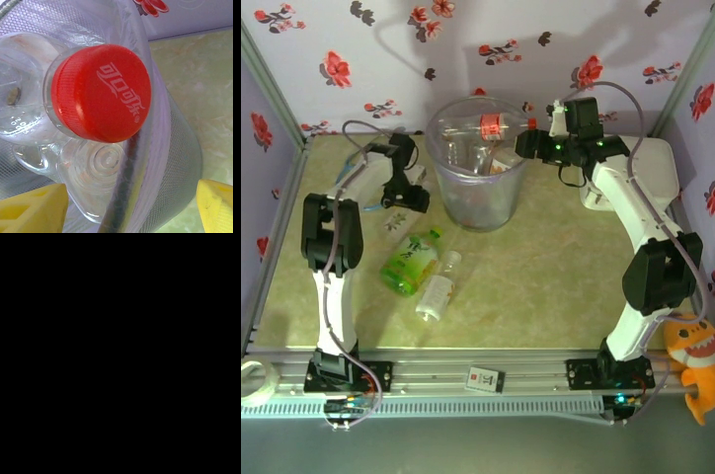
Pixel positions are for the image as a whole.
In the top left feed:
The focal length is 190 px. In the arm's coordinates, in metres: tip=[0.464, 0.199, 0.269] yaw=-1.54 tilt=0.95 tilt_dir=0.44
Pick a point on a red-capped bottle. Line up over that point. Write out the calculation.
Red-capped bottle: pixel (98, 93)
Going straight down, the gripper lands at: (211, 194)
Gap right in the image: about 0.020 m (measured in the arm's xy plane; from this camera angle, the point appears left of the landing spot)
Gap up in the image: about 0.023 m
Image right, in the arm's axes = (cos(yaw), sin(yaw)) = (cos(-1.54), sin(-1.54)) = (0.031, -1.000)
Image up, in the arm's axes = (-sin(yaw), cos(yaw)) = (1.000, 0.031)
Move = gap right * image right + gap up * image up = 0.020 * (0.031, -1.000) + 0.023 * (1.000, 0.031) = (0.024, -0.019) m
New position = tip + move = (0.464, 0.199) + (0.024, -0.019) = (0.488, 0.180) m
Length of the move = sqrt(0.024^2 + (-0.019)^2) = 0.031 m
Lined up before moving (within 0.02 m)? 0.031 >= 0.02, so no
